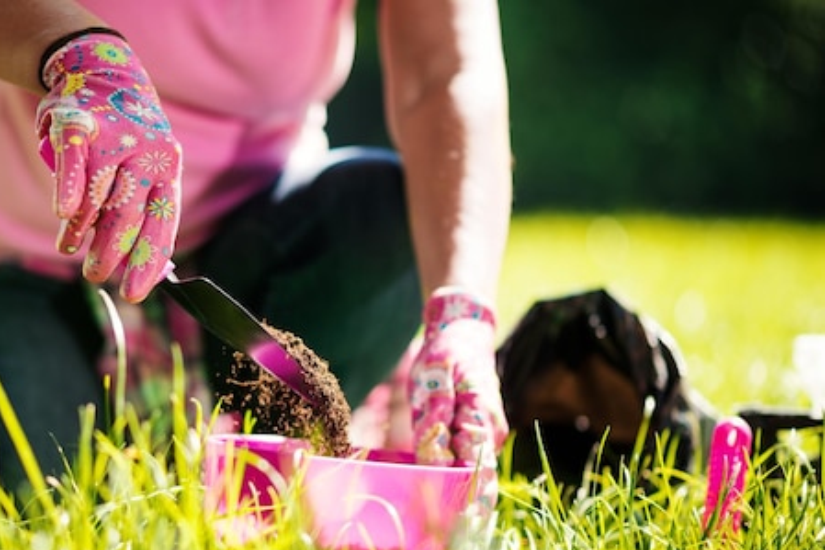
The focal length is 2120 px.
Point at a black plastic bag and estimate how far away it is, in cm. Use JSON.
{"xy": [596, 389], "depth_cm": 196.4}
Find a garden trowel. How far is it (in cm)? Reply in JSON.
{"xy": [237, 328], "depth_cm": 146.2}
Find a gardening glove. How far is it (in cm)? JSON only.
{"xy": [111, 160], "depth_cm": 142.8}
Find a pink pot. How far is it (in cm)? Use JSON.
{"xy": [337, 497], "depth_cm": 141.6}
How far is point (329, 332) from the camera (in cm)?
195.6
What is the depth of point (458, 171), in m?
1.803
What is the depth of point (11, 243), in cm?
201.6
